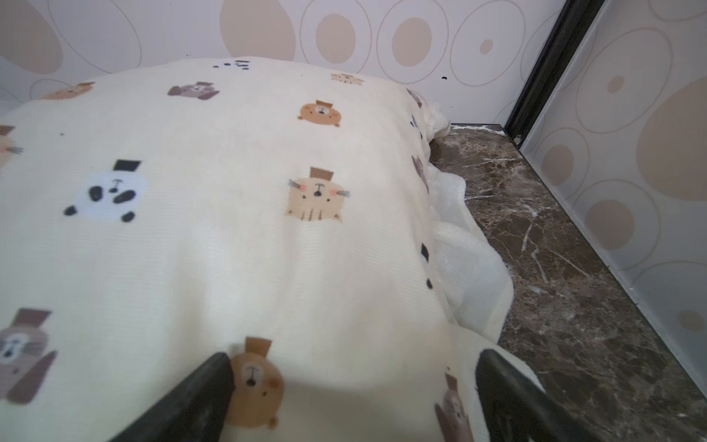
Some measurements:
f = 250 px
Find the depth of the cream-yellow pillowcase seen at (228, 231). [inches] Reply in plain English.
The depth is 4.1in.
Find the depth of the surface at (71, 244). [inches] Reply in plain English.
The depth is 3.8in.
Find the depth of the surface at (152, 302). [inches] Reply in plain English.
The depth is 3.6in.
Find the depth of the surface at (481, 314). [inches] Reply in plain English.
The depth is 8.0in.
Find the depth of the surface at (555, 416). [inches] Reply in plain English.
The depth is 2.5in.
